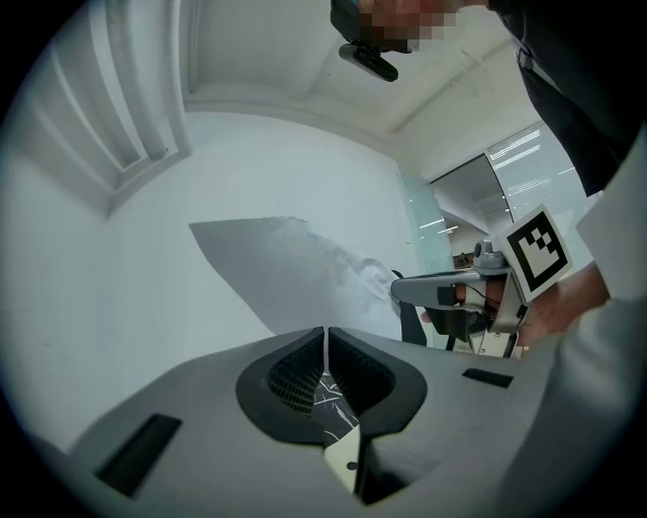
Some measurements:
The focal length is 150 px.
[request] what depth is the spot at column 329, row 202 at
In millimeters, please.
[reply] 1054 millimeters
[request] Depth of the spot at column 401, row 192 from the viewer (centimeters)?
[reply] 148.0 centimeters
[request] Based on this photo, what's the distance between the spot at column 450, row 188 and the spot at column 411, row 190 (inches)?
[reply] 55.9 inches
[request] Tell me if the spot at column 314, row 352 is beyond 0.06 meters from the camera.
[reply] yep
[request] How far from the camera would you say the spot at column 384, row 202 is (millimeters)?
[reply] 1317 millimeters
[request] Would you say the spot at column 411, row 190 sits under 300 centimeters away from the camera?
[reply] yep
